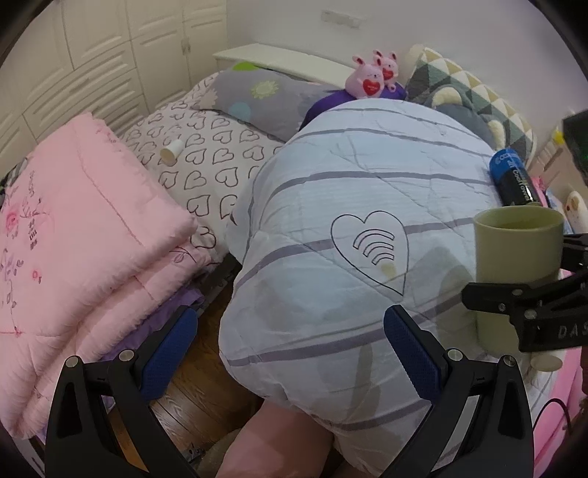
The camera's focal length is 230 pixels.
Report the depth value at the surface at (x=191, y=182). No need to be exact.
28 inches
Estimate depth: the surface at (x=280, y=196). No need to be exact.
7 inches
distance from camera to the surface at (x=132, y=118)? No need to be exact.
44 inches
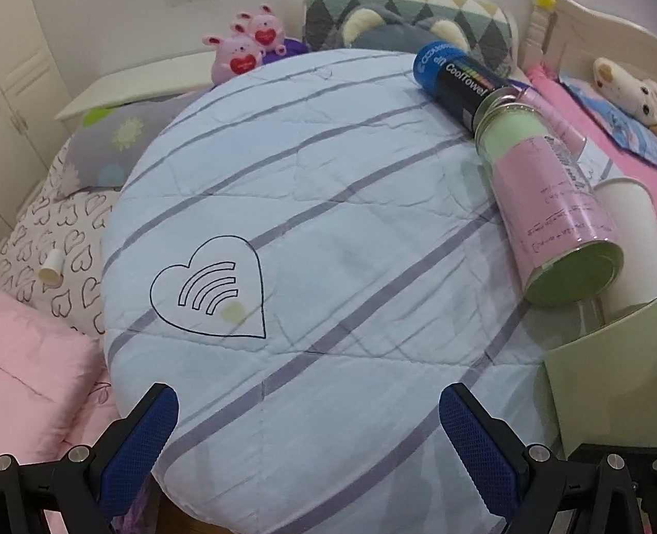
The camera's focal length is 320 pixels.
Report the depth value at the surface at (x=511, y=225). No need to be exact.
6 inches
Estimate depth: the surface at (x=261, y=85). No need to be exact.
12 inches
distance from camera to the surface at (x=76, y=384)? No need to be exact.
13 inches
